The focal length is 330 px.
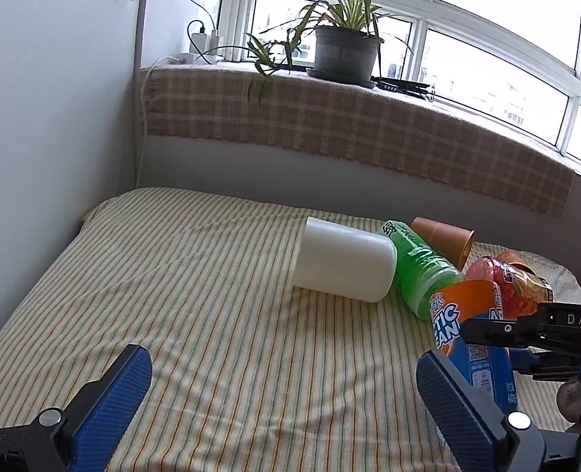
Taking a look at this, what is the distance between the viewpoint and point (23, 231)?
312mm

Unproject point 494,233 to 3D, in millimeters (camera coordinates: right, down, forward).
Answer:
(439, -12, 603)

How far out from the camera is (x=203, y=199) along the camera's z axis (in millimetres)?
486

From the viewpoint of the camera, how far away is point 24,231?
0.315m

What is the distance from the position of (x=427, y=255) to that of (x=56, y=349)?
36.5 cm

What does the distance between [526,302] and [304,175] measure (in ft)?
1.387

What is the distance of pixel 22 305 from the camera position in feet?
0.813

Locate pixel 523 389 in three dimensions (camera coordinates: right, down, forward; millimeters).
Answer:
(243, 152, 247)

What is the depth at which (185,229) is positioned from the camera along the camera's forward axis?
0.405 meters

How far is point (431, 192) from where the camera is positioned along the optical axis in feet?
1.901

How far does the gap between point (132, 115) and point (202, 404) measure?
1.767 ft

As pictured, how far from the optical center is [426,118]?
1.702ft

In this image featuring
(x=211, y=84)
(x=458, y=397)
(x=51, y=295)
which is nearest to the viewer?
(x=458, y=397)

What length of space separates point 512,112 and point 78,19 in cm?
158.2

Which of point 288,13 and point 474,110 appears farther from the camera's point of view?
point 474,110

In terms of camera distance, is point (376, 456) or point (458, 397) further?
point (376, 456)

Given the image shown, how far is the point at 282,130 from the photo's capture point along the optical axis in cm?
55.0

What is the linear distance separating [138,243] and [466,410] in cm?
37.6

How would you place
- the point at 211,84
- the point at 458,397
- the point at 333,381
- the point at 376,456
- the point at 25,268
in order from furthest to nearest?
the point at 211,84, the point at 25,268, the point at 333,381, the point at 376,456, the point at 458,397

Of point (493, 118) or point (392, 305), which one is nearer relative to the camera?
point (392, 305)

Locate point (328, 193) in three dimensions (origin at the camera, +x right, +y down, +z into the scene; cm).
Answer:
(6.9, -7.8, 59.8)

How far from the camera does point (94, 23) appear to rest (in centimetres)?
34.2

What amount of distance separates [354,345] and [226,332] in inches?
4.56
